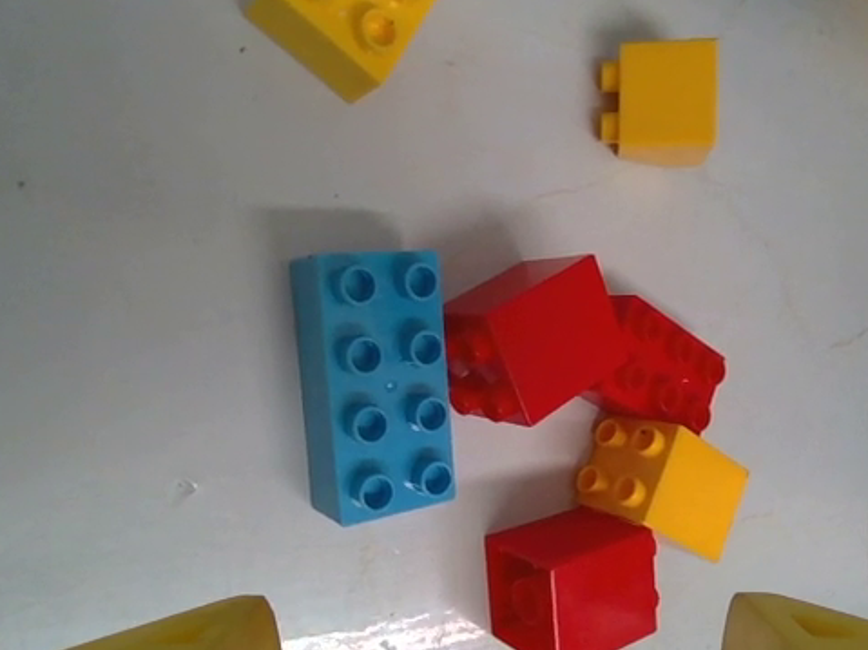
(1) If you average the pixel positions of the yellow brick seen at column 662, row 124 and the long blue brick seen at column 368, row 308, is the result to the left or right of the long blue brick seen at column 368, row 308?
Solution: right
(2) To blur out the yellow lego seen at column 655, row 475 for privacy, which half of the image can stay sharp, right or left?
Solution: left
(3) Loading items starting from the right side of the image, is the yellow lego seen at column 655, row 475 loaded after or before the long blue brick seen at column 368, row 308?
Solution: before
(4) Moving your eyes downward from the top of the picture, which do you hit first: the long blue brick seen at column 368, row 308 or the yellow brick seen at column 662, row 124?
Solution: the yellow brick
